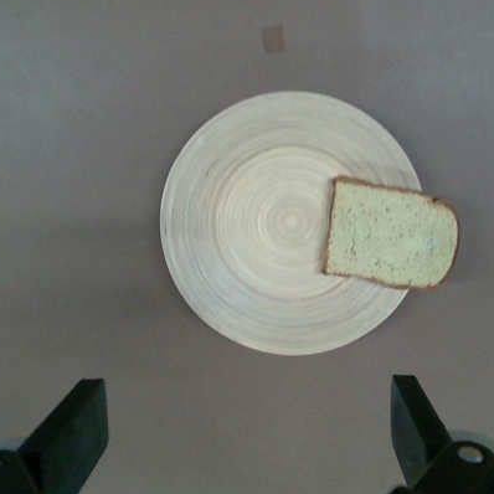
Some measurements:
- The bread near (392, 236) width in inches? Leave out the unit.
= 5.5
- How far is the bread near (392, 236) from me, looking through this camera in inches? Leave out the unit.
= 20.9
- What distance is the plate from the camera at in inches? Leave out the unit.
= 22.3
